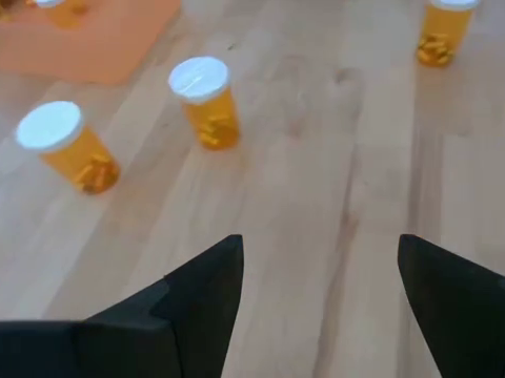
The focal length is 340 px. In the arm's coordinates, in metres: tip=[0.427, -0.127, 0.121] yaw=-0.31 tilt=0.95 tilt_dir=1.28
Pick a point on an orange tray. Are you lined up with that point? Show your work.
Orange tray: pixel (89, 54)
Going straight down, the gripper lands at: (315, 335)
Error right in the image ~ -0.207 m
Error up in the image ~ 0.243 m
Image right, in the arm's axes = (cos(yaw), sin(yaw)) = (cos(-0.31), sin(-0.31)) = (0.952, -0.305)
Image up, in the arm's axes = (-sin(yaw), cos(yaw)) = (0.305, 0.952)
Move = error right * image right + error up * image up = -0.207 * (0.952, -0.305) + 0.243 * (0.305, 0.952) = (-0.123, 0.294) m
Target = tip + move = (0.427, -0.127) + (-0.123, 0.294) = (0.304, 0.167) m
Length of the move = sqrt((-0.123)**2 + 0.294**2) = 0.319 m
Lined up (within 0.02 m)? 0.319 >= 0.02, so no
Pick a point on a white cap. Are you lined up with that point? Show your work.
White cap: pixel (199, 79)
Going straight down, the gripper lands at: (315, 335)
Error right in the image ~ -0.081 m
Error up in the image ~ 0.164 m
Image right, in the arm's axes = (cos(yaw), sin(yaw)) = (cos(-0.31), sin(-0.31)) = (0.952, -0.305)
Image up, in the arm's axes = (-sin(yaw), cos(yaw)) = (0.305, 0.952)
Move = error right * image right + error up * image up = -0.081 * (0.952, -0.305) + 0.164 * (0.305, 0.952) = (-0.027, 0.181) m
Target = tip + move = (0.427, -0.127) + (-0.027, 0.181) = (0.400, 0.054) m
Length of the move = sqrt((-0.027)**2 + 0.181**2) = 0.183 m
Lined up (within 0.02 m)? 0.183 >= 0.02, so no
